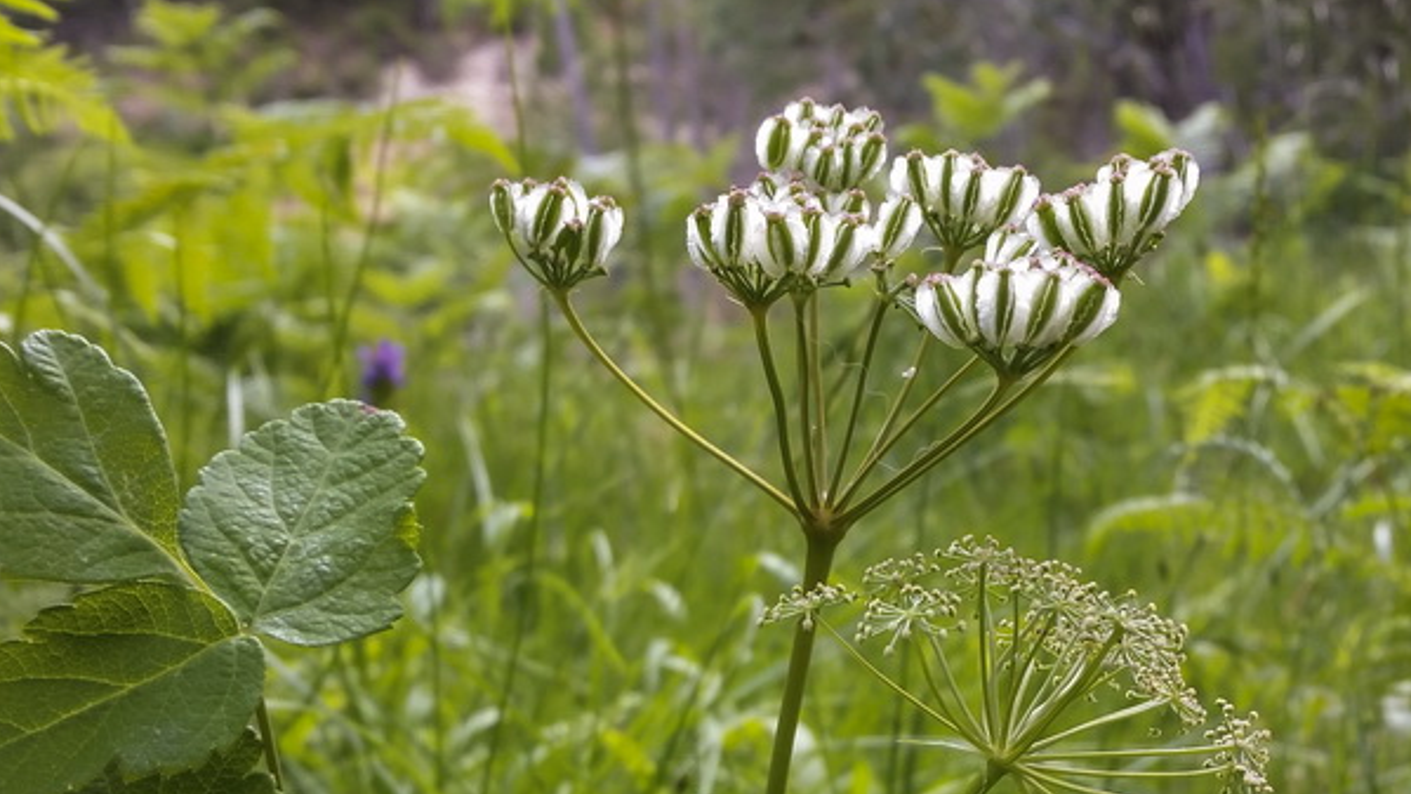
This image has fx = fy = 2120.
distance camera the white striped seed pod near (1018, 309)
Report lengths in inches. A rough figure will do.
12
